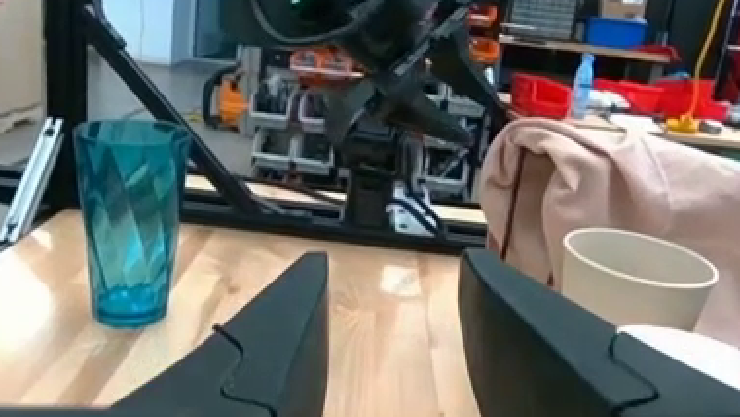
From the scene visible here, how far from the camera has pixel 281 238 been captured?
71.8 cm

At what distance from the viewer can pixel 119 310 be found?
1.634ft

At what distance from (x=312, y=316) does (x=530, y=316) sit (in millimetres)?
27

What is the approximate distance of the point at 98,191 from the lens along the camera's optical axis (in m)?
0.464

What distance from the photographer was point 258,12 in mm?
445

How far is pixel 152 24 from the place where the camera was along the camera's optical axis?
5.018 metres

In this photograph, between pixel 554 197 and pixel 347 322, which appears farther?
pixel 347 322

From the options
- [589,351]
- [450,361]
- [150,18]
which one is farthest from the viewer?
[150,18]

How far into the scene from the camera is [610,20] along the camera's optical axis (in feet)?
12.106

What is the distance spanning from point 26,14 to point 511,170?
3.888m

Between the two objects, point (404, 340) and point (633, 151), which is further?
point (404, 340)

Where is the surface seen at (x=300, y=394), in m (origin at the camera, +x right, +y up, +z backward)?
(-0.008, -0.022, -0.074)

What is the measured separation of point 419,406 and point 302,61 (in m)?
1.993

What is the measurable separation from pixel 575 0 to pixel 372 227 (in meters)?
3.337

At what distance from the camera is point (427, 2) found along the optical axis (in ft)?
1.556

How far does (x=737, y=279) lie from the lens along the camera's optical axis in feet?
1.640

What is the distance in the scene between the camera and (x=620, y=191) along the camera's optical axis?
44.7cm

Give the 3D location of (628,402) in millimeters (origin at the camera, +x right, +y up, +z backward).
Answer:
(24, -18, -61)

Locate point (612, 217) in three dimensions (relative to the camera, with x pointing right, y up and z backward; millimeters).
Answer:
(169, -5, -452)

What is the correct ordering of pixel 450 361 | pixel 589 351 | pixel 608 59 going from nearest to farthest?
pixel 589 351 < pixel 450 361 < pixel 608 59

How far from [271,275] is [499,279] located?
1.792ft

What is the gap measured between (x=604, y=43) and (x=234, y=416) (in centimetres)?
403.4

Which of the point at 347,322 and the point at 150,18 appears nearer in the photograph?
the point at 347,322
